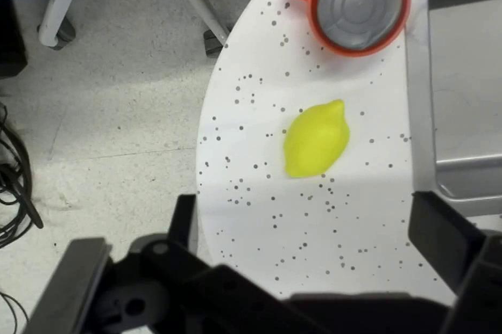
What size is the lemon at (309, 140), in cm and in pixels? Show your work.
True size ≈ 4.4 cm
Edges: (284, 146), (349, 133)
Size in the image = √((349 - 284)² + (146 - 133)²) = 66 px
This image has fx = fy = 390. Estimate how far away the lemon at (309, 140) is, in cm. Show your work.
Distance = focal length · true size / size in the image = 390 · 4.4 / 66 = 26.0 cm
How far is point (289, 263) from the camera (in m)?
0.301
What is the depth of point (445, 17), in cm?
30.7
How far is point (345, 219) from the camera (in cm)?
28.8
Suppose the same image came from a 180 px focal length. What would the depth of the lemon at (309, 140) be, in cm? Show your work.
Distance = focal length · true size / size in the image = 180 · 4.4 / 66 = 12.0 cm
